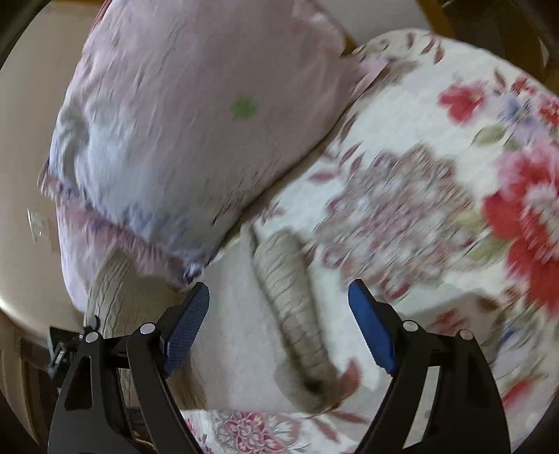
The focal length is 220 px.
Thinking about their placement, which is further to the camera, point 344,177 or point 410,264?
point 344,177

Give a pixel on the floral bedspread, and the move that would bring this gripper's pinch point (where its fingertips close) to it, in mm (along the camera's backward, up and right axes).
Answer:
[419, 217], offset (-20, 45, 116)

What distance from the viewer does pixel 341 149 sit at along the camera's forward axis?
9.12 inches

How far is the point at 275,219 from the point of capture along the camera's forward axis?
282 millimetres

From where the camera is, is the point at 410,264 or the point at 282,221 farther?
the point at 282,221

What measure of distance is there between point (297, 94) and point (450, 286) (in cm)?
24.0

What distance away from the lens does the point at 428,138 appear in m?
0.151

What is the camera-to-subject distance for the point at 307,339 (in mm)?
179

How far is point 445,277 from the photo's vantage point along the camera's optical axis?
12.1cm

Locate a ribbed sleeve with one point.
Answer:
(293,300)

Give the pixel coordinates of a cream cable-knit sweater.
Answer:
[241,335]

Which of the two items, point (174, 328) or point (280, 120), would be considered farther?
point (280, 120)

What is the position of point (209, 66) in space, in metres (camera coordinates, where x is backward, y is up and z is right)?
(-0.161, 0.161, -0.068)

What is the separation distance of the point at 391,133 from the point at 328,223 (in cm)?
11.9

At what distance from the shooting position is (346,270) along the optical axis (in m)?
0.183

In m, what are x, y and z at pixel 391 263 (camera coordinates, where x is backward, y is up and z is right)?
(-0.158, -0.030, 0.093)

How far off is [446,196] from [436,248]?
4.4 centimetres

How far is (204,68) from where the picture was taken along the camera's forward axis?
16.1 cm

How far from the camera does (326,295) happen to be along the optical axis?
188 millimetres

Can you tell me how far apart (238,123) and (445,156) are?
0.212 m
